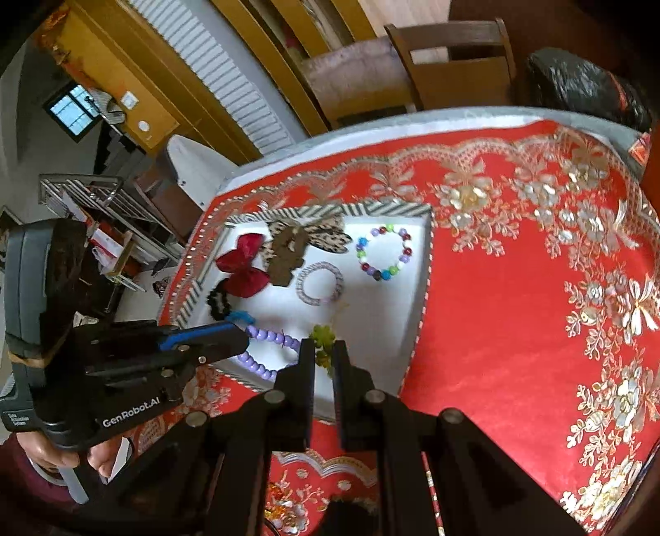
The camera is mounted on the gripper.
Check if pixel (151, 164) is closer to camera than pixel (255, 272). Write 1 for yes and 0 for no. Answer: 0
How far away does pixel (501, 374) sit from the point where this was shot? Round it. Write numbers in words. Answer: Six inches.
Depth comparison between pixel (164, 229) and pixel (146, 175): which is farther? Answer: Pixel (164, 229).
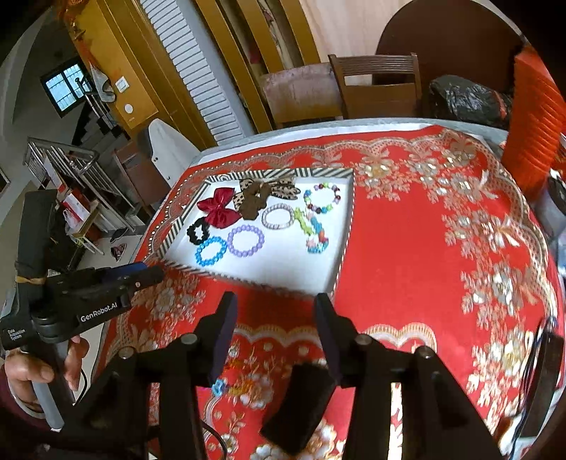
Check if pixel (209, 405) is closer to camera than pixel (359, 237). Write 1 for yes and 0 for no. Answer: 1
How far away does pixel (221, 98) sit from the point where this was shot? Round it. Write numbers in words. Answer: Thirty-seven inches.
Depth comparison between pixel (361, 76) and pixel (427, 261): which is farther? Answer: Pixel (361, 76).
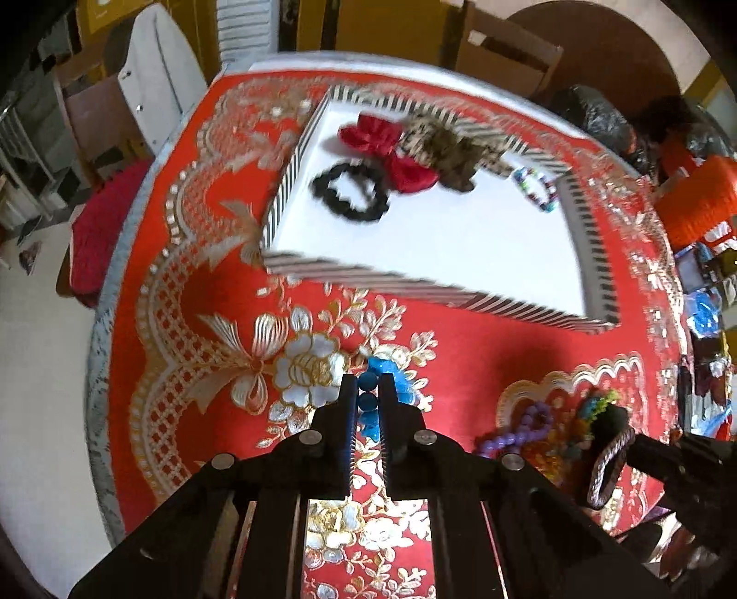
How far away does pixel (243, 420) sit from the point where this was shot? Round it. Write numbers in words. Answer: Six inches.
Depth comparison between pixel (396, 235) and pixel (218, 451): which is farther? Answer: Pixel (396, 235).
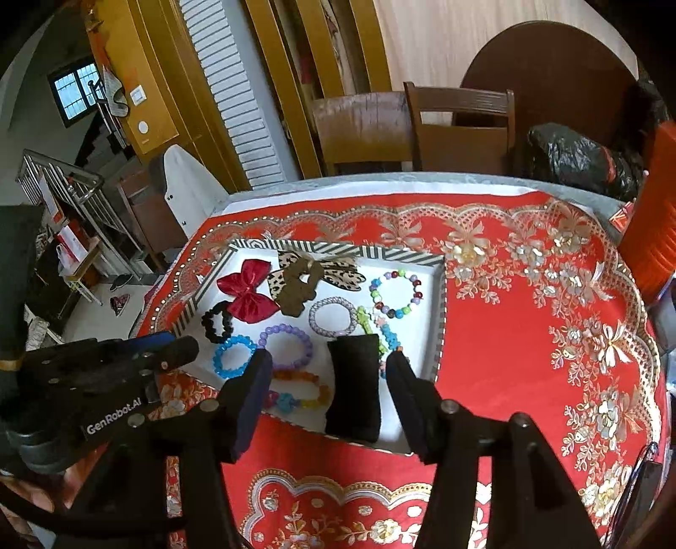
How far away does pixel (303, 226) sit from the point where this was shot? Round it. Write numbers in words. Answer: Eighteen inches.
Depth comparison between pixel (258, 389) and pixel (173, 153): which is farther? Answer: Pixel (173, 153).
